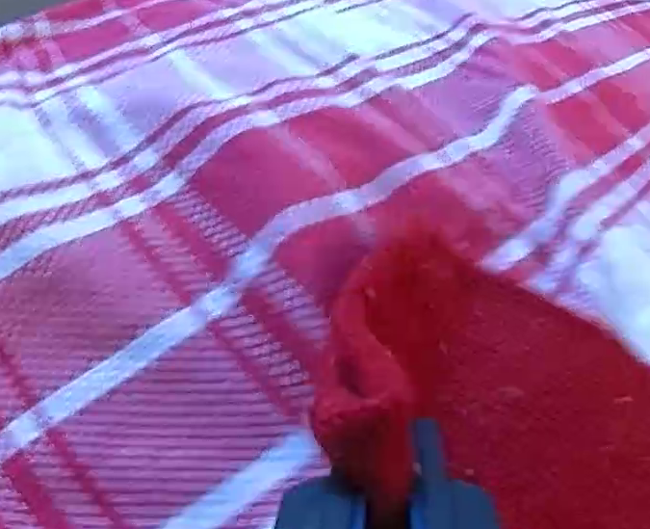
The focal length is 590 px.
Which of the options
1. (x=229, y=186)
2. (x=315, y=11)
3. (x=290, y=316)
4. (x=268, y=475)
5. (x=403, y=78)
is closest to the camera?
(x=268, y=475)

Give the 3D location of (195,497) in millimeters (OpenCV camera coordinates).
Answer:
(-27, 47, 112)

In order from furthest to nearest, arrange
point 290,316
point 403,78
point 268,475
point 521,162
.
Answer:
point 403,78, point 521,162, point 290,316, point 268,475

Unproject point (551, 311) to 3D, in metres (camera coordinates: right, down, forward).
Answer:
(0.061, 0.013, 0.152)

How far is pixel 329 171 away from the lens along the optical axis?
17.3cm

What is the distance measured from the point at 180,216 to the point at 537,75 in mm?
175

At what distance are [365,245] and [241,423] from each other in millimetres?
59

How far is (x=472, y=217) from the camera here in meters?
0.172

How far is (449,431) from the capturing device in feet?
0.415

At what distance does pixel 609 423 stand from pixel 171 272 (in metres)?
0.117

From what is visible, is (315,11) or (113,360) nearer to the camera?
(113,360)

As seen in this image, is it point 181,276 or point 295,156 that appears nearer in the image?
point 181,276

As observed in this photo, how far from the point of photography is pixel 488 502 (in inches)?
3.51

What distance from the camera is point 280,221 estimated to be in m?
0.156

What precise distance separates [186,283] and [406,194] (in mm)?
71

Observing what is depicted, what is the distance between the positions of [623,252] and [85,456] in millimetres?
169

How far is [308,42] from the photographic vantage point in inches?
8.81

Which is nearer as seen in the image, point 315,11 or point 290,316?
point 290,316

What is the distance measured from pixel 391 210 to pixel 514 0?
21.1 centimetres

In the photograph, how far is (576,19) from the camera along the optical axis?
1.006 feet

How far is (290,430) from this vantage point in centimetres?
12.3

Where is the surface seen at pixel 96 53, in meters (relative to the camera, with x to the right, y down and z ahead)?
(-0.088, -0.080, 0.202)

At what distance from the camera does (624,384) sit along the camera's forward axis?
0.464 feet
